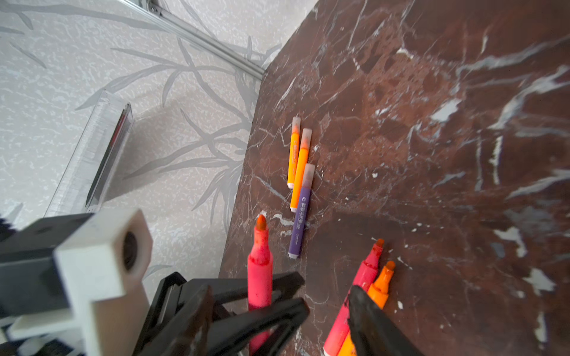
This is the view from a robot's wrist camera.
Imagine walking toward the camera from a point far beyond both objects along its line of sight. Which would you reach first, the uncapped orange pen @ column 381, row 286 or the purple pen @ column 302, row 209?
The purple pen
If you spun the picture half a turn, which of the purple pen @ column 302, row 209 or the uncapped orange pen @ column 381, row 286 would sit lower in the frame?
The purple pen
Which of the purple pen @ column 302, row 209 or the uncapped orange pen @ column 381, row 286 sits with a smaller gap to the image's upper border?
The purple pen
